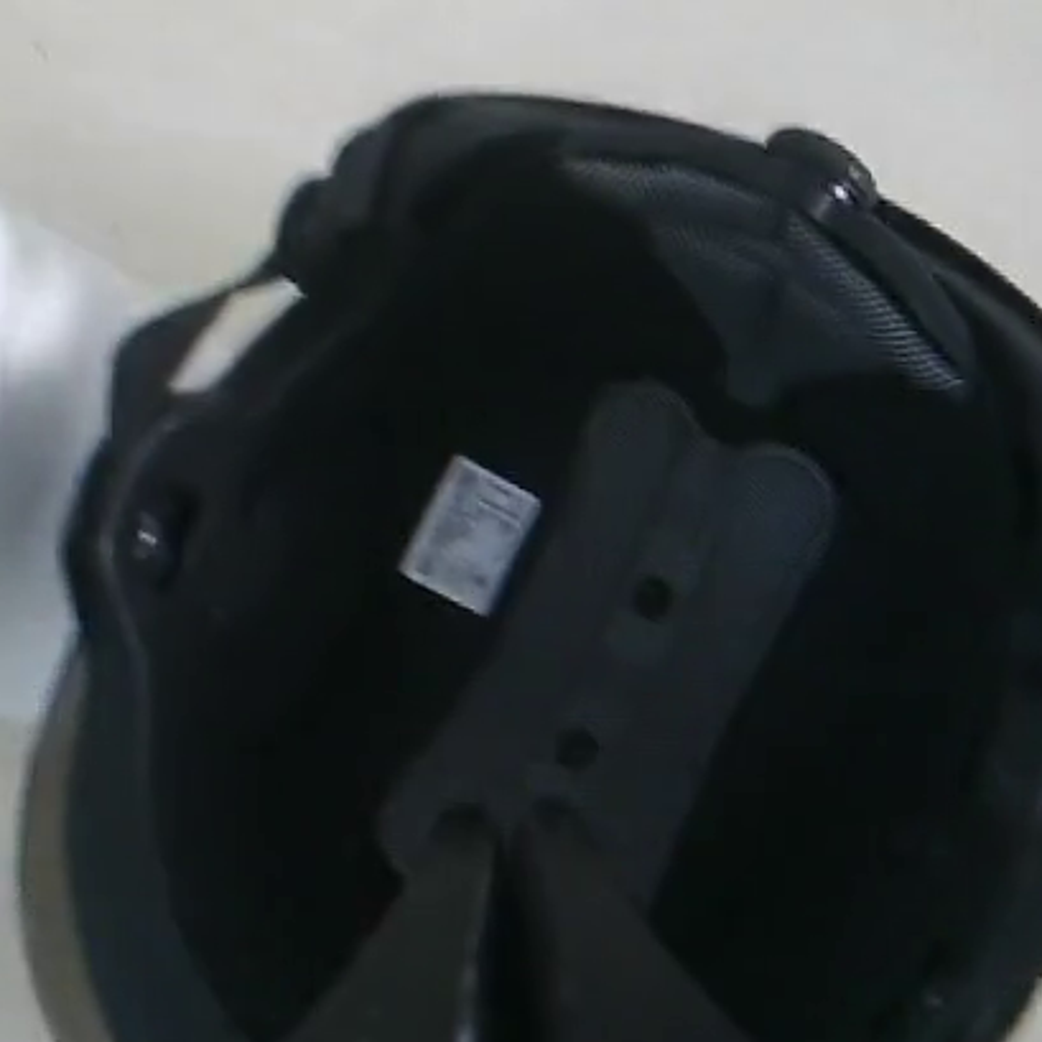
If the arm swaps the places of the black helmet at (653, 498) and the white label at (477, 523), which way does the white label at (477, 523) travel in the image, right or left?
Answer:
Right
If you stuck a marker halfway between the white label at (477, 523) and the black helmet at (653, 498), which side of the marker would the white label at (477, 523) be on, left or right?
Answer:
Left
